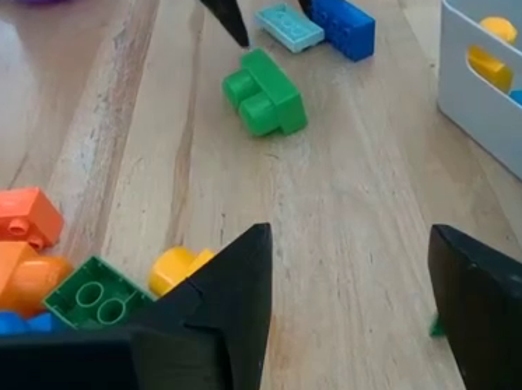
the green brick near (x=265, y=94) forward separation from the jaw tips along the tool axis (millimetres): 203
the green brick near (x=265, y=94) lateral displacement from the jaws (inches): left by 1.7
